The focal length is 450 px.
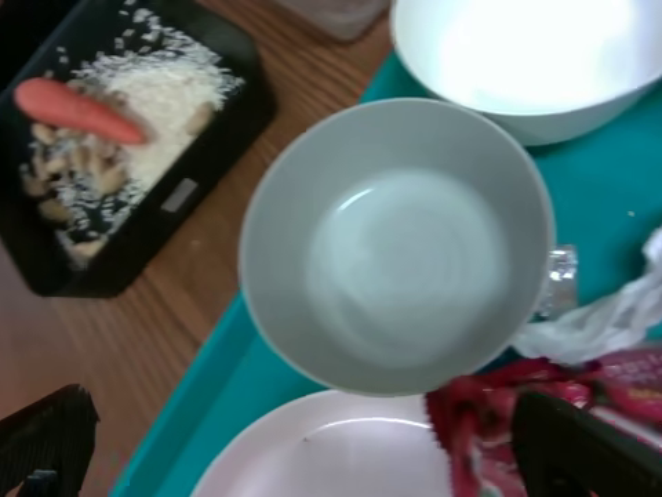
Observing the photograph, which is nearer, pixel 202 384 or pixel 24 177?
pixel 202 384

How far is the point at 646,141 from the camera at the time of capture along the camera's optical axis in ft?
0.65

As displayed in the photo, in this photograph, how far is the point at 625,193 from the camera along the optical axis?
19.4 centimetres

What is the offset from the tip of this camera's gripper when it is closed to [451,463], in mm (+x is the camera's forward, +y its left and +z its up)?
(55, -46, -36)

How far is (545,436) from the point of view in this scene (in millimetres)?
86

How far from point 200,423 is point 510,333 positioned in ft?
0.52

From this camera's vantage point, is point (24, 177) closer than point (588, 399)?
No

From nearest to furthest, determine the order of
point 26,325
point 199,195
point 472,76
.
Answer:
point 472,76 → point 199,195 → point 26,325

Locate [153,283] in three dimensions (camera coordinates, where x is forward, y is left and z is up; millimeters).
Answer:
(262, 107, -21)

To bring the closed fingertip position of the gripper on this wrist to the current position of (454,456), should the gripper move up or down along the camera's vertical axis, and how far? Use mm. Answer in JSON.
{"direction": "down", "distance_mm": 33}

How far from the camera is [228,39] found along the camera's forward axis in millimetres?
265

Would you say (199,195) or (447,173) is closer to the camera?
(447,173)

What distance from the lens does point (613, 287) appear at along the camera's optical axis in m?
0.18

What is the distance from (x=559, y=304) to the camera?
183 millimetres

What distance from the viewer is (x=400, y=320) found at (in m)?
0.20

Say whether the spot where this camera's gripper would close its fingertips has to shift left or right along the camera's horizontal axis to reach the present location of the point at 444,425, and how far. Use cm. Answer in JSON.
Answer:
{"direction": "right", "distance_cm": 4.3}

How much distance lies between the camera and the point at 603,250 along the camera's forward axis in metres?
0.19

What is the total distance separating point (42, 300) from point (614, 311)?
0.32m

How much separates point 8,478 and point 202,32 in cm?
29.1

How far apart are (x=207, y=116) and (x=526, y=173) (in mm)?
196

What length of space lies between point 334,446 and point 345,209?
110 mm

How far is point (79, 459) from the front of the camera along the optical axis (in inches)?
3.40

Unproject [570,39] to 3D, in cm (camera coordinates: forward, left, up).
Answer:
(21.8, -11.3, 9.9)

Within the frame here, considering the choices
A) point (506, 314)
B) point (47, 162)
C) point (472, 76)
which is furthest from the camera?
point (47, 162)

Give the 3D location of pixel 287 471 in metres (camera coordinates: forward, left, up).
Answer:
(0.198, 0.020, -0.099)

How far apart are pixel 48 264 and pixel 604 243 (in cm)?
29.9

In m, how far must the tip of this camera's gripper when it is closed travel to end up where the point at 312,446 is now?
0.12
